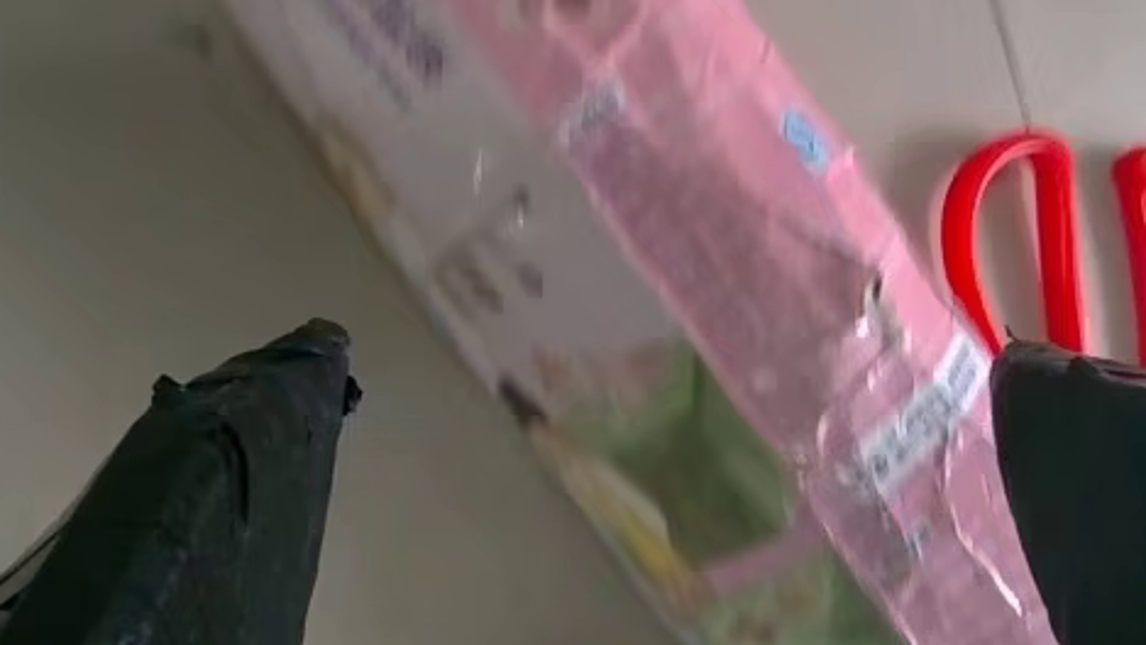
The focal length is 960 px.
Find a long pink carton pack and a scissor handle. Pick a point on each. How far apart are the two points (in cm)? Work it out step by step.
Long pink carton pack: at (524, 67), depth: about 12.3 cm
Scissor handle: at (1137, 169), depth: about 24.9 cm
Gap in the image plane: about 15.4 cm
Depth gap = 24.9 - 12.3 = 12.6 cm
Distance = sqrt(gap in the image plane^2 + depth gap^2) = sqrt(15.4^2 + 12.6^2) = 19.9 cm
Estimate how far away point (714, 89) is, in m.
0.13
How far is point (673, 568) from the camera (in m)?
0.15
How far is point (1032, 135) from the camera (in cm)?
23.8
